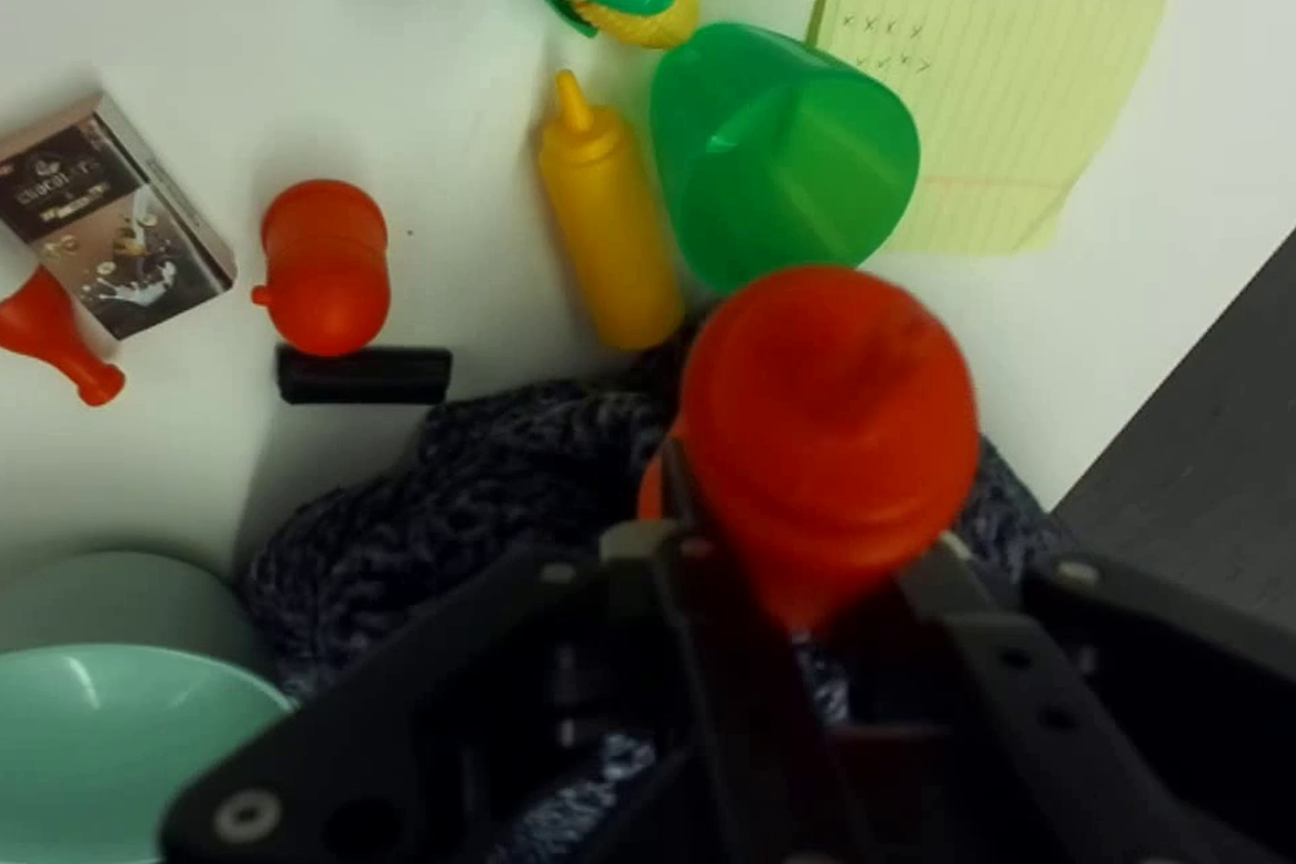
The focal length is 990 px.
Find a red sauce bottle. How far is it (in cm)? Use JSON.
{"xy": [833, 414], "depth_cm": 12.1}
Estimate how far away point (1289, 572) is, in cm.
68.8
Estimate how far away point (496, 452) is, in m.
0.371
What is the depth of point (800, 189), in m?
0.335
